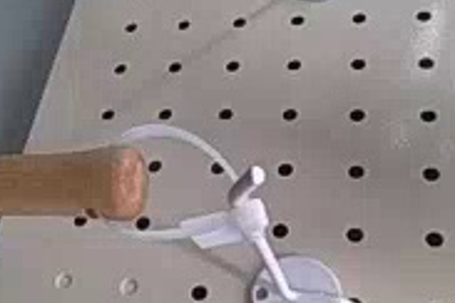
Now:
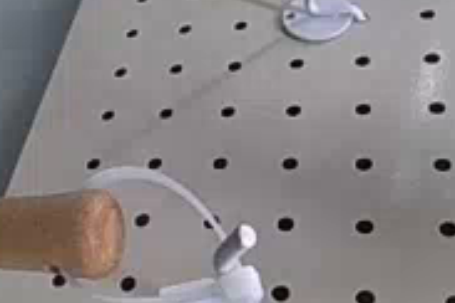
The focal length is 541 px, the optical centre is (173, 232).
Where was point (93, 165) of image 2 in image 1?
[107, 115]
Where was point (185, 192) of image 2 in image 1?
[201, 143]
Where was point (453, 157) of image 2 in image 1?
[438, 109]
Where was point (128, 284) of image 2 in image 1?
[143, 223]
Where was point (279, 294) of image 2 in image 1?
[279, 231]
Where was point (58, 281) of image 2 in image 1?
[79, 222]
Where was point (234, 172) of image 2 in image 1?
[239, 122]
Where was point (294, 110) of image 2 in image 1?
[295, 65]
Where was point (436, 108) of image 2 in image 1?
[425, 63]
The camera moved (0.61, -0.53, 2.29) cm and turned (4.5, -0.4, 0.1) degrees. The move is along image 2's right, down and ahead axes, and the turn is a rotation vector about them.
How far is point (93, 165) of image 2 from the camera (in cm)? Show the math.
Same point in image 1: (107, 115)
Lens distortion: small
Without the rotation = (107, 115) rotated by (-4.5, 0.4, -0.1) degrees = (112, 159)
Parallax in x = 112 - 93 = 19 px
Pixels from centre = 112 - 173 = -61 px
Depth = (focal length * move right - pixels from centre * move ahead) / parallax = (541 * 0.61 - (-61) * 2.29) / 19 = (330.01 - (-139.69)) / 19 = 469.7 / 19 = 24.7 cm
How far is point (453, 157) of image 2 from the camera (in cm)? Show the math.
Same point in image 1: (438, 109)
Lens distortion: small
Without the rotation = (438, 109) rotated by (-4.5, 0.4, -0.1) degrees = (439, 152)
Parallax in x = 439 - 453 = -14 px
Pixels from centre = 439 - 173 = 266 px
Depth = (focal length * move right - pixels from centre * move ahead) / parallax = (541 * 0.61 - 266 * 2.29) / (-14) = (330.01 - 609.14) / (-14) = -279.13 / (-14) = 19.9 cm
